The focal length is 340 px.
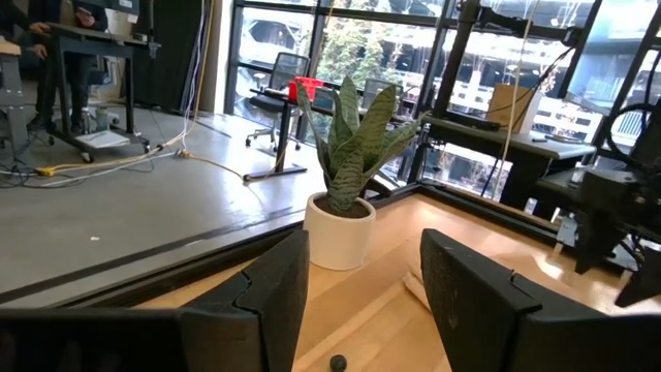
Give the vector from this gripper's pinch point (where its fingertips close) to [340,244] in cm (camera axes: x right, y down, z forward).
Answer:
(-0.1, 5.3, 32.6)

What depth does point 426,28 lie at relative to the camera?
3323mm

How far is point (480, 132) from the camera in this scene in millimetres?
1060

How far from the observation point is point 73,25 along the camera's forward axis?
100.94 inches

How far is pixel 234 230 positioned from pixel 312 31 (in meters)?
2.876

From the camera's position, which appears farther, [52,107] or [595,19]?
[52,107]

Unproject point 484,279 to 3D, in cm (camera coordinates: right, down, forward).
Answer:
(3.2, 1.9, 7.0)

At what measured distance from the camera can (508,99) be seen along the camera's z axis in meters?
1.201

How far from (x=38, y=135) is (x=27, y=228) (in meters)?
1.767

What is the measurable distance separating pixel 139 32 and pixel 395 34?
7.855ft

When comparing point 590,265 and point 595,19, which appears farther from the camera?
point 595,19

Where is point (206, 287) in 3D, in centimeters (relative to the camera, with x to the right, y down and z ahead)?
(-13.9, 10.7, 36.1)

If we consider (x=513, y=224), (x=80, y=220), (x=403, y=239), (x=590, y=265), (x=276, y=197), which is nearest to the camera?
(x=590, y=265)

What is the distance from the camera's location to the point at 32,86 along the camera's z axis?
2.864 meters

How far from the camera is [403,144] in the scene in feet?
1.514

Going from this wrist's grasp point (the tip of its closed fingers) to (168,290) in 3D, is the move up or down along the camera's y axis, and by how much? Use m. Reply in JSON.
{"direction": "down", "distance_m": 0.086}

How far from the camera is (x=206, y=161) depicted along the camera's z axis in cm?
320.0

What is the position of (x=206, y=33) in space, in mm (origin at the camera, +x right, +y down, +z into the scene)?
(-1537, -1875, 3997)

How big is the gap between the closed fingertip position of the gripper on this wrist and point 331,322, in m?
0.276

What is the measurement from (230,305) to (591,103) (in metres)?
1.383

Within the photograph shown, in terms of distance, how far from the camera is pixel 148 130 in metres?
3.695

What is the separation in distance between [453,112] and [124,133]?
309.1 cm

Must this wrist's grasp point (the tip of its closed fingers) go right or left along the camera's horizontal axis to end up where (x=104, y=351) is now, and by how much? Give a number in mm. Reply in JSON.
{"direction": "left", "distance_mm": 35}

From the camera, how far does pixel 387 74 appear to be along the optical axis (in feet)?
11.804

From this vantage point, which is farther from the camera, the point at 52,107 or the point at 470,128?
the point at 52,107

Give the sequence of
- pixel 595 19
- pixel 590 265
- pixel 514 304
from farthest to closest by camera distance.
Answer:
1. pixel 595 19
2. pixel 590 265
3. pixel 514 304

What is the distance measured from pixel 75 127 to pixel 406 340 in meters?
3.580
